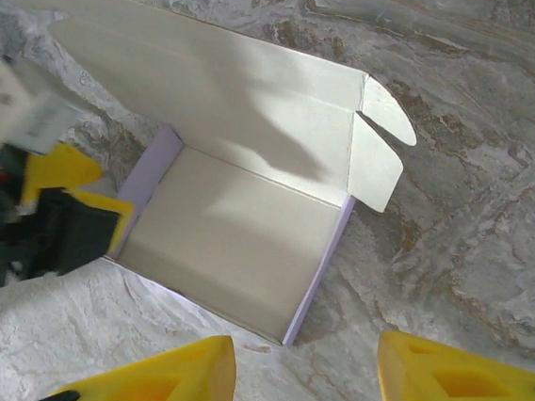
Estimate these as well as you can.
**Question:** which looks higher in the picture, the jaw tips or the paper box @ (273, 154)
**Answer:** the paper box @ (273, 154)

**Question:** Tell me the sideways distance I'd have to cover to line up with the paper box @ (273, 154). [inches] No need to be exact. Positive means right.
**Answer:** -1

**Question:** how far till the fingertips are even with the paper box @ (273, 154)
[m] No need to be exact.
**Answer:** 0.23

